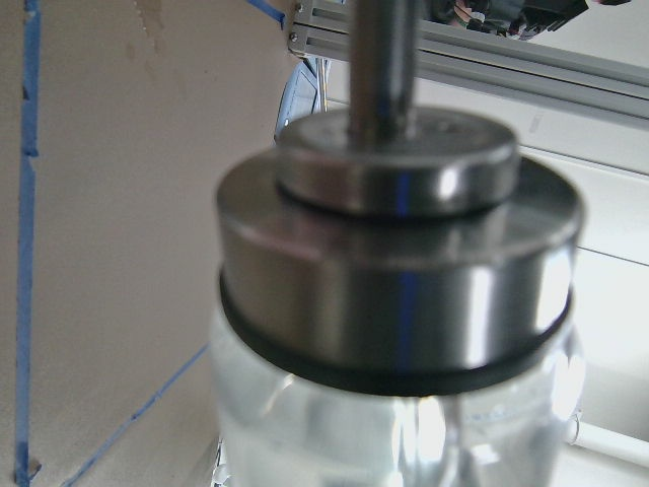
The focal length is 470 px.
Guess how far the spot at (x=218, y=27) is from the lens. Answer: 15.9 in, roughly.
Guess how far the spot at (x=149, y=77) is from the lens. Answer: 13.0 in, roughly.
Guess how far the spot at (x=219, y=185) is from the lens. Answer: 16.5 in, roughly.
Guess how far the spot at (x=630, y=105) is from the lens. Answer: 20.2 in, roughly.
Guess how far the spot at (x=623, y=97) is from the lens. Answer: 20.2 in, roughly.
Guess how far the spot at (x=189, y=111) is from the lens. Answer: 15.6 in, roughly.
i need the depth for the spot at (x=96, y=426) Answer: The depth is 15.4 in.
